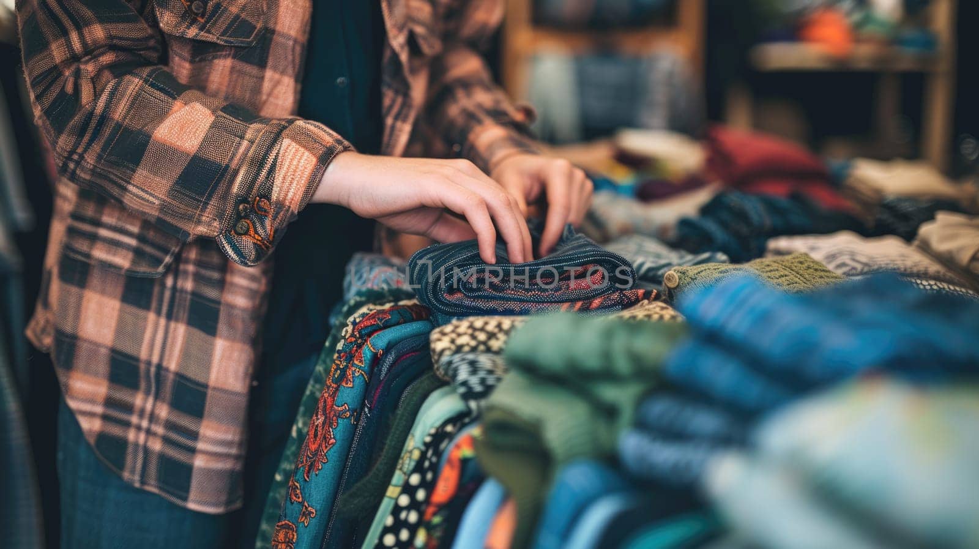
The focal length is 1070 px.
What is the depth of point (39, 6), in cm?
94.7
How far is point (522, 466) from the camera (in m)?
0.654
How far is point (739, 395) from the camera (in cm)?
58.4
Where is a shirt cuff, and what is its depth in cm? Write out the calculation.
Pixel: (276, 185)
Edges: (229, 257), (317, 122)
Apparent size = sqrt((317 - 229)^2 + (257 - 122)^2) = 161 px
True size: about 13.6 cm
Depth = focal length * true size / apparent size = 1070 * 13.6 / 161 = 90.4 cm
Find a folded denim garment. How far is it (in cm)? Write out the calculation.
Pixel: (524, 282)
Edges: (412, 280), (647, 292)
Apparent size = sqrt((647 - 412)^2 + (292 - 280)^2) = 235 px
True size: about 19.1 cm
Depth = focal length * true size / apparent size = 1070 * 19.1 / 235 = 87.0 cm
